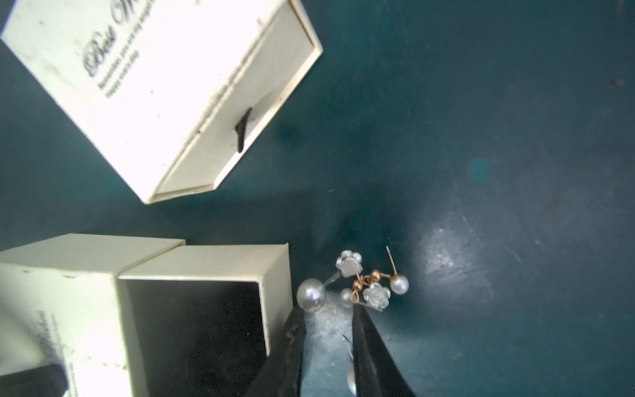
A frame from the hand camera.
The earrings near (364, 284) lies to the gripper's right.
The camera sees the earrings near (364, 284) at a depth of 4.1 inches.
